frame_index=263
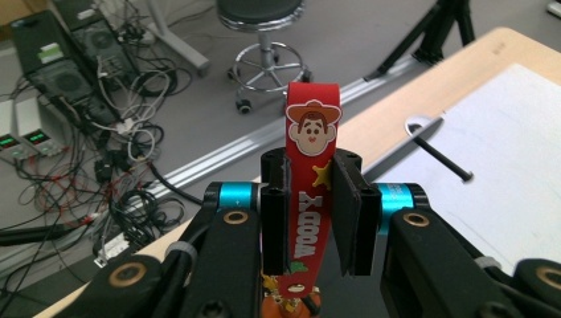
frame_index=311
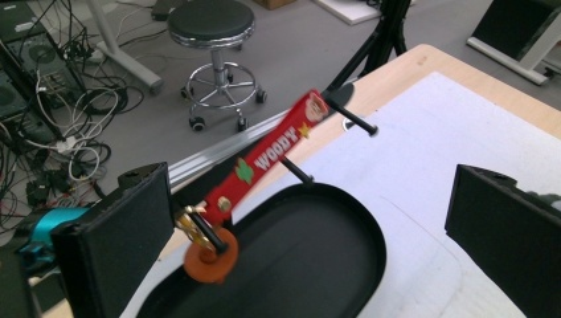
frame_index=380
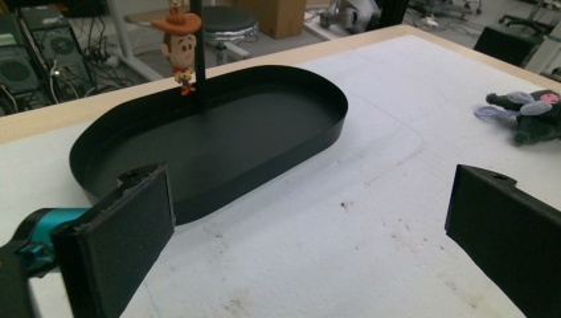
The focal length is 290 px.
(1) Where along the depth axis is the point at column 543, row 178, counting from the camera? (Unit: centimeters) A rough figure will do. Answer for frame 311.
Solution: The range from the camera to the point at column 543, row 178 is 42 centimetres.
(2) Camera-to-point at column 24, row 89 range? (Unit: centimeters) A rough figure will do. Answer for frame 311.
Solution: The z-distance from the camera to the point at column 24, row 89 is 106 centimetres.
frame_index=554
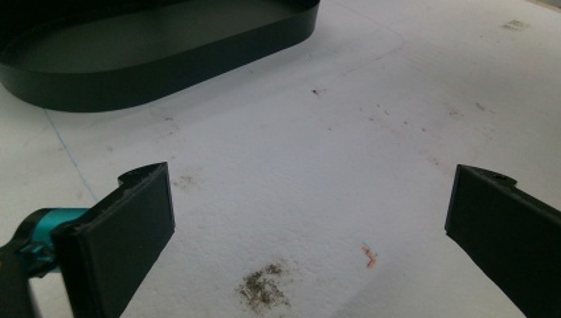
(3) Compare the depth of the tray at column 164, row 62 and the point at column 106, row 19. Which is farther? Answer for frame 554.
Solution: Between the tray at column 164, row 62 and the point at column 106, row 19, the more distant from the lens is the point at column 106, row 19.
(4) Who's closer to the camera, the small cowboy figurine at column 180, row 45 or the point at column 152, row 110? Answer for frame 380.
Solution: Looking at the small cowboy figurine at column 180, row 45 and the point at column 152, row 110, what sits nearer the lens is the small cowboy figurine at column 180, row 45.
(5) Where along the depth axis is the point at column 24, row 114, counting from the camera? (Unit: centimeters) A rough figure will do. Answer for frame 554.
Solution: From where the picture was taken, the point at column 24, row 114 is about 18 centimetres away.
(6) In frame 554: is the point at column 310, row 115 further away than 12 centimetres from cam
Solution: yes
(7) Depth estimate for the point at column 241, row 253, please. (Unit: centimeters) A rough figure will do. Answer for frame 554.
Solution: The range from the camera to the point at column 241, row 253 is 14 centimetres.
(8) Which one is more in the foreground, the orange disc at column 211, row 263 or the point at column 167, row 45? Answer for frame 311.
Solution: Between the orange disc at column 211, row 263 and the point at column 167, row 45, the one closer to the camera is the orange disc at column 211, row 263.
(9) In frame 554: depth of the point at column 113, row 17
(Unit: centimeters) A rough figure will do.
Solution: Measured from the camera, the point at column 113, row 17 is 28 centimetres away.
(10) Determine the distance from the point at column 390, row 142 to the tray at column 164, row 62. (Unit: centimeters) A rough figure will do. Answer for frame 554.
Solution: The actual distance between the point at column 390, row 142 and the tray at column 164, row 62 is close to 17 centimetres.
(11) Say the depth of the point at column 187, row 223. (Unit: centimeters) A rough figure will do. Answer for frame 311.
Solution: The point at column 187, row 223 has a depth from the camera of 16 centimetres.
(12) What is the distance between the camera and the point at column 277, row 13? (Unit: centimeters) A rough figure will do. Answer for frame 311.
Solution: The point at column 277, row 13 lies at roughly 198 centimetres from the camera.
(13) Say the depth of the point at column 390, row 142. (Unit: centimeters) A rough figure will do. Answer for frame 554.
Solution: Measured from the camera, the point at column 390, row 142 is 21 centimetres away.
